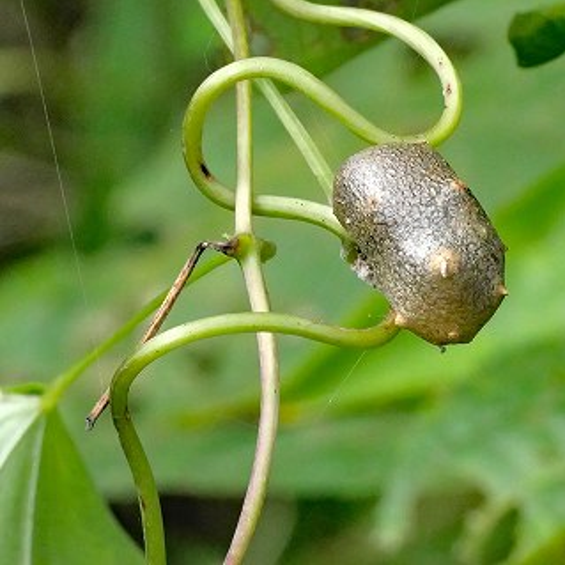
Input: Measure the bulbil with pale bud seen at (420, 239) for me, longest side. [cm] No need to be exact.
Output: 3cm
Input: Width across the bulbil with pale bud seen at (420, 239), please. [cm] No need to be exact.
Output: 2cm
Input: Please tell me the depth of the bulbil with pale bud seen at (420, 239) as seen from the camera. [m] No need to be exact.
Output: 0.33m
